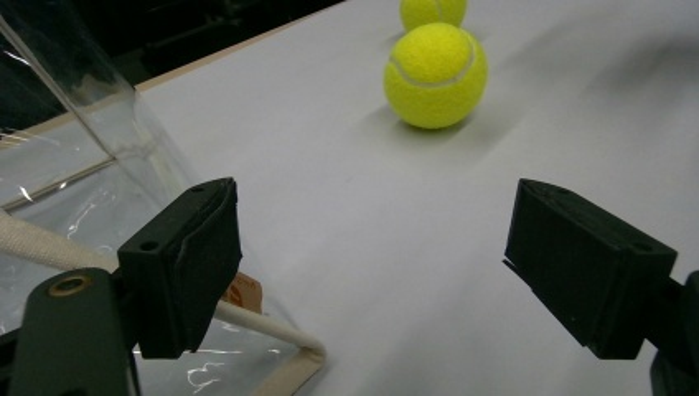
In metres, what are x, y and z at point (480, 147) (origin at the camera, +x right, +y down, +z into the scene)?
(0.085, -0.033, 0.233)

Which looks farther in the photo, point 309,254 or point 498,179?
point 498,179

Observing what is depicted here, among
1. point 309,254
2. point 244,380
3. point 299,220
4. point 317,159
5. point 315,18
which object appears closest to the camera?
point 244,380

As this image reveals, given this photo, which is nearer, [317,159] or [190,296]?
[190,296]

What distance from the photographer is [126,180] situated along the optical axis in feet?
0.837

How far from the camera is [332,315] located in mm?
154

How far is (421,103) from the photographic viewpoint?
224 millimetres

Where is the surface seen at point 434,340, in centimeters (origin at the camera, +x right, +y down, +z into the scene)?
(3.3, 5.6, 14.0)

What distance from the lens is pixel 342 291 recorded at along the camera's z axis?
6.41 inches

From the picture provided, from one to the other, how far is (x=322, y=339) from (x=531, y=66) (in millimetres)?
297

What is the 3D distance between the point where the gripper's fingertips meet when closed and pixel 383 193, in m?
0.099

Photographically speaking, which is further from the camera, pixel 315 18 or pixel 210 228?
pixel 315 18

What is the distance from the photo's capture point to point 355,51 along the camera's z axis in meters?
0.392

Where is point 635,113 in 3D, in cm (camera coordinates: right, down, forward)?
(19.5, -5.8, 24.2)

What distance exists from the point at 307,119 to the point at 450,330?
0.201 m

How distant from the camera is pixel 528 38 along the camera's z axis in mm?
366

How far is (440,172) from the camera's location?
218 millimetres

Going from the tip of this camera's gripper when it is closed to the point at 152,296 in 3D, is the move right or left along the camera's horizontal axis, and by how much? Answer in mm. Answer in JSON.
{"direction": "left", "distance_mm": 47}

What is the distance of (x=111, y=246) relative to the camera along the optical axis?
0.666 feet

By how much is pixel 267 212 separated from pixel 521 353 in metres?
0.145

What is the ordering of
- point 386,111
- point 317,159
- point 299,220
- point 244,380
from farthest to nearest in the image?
point 386,111 → point 317,159 → point 299,220 → point 244,380

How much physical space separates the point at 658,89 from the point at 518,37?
0.493ft

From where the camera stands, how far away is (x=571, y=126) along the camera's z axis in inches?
9.40

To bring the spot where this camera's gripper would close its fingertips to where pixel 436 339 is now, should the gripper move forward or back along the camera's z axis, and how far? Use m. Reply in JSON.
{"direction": "forward", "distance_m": 0.029}

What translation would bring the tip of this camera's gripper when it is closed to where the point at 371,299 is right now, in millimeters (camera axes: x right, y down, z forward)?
(0, 43, 46)

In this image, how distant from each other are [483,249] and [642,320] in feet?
0.332

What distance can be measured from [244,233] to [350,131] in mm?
114
